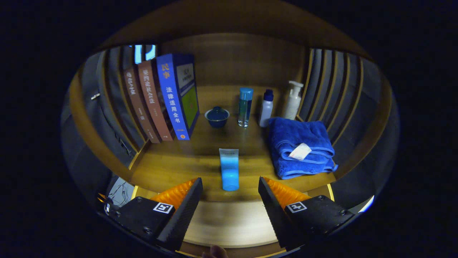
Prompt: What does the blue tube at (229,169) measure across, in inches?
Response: 1.4 in

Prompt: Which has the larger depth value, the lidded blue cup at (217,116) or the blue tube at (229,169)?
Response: The lidded blue cup

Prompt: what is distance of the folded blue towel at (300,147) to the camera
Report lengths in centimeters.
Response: 20.8 cm

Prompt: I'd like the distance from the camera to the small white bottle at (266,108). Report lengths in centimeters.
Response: 33.1 cm

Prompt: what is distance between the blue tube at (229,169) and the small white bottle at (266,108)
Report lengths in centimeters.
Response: 22.5 cm

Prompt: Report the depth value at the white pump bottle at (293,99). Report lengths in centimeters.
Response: 31.2 cm

